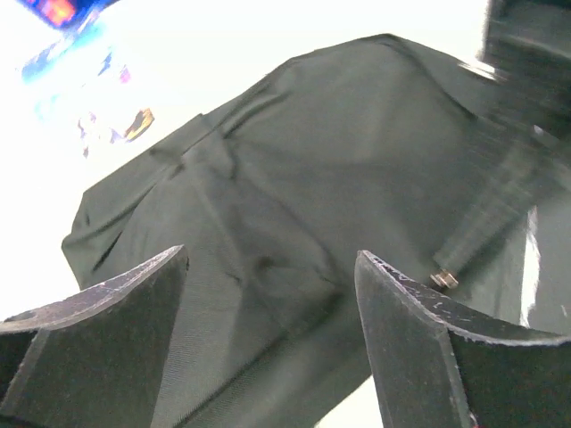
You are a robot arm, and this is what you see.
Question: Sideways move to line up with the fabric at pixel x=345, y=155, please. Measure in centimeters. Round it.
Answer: 6 cm to the right

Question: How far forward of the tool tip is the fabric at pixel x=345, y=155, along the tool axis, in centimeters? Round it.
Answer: 17 cm

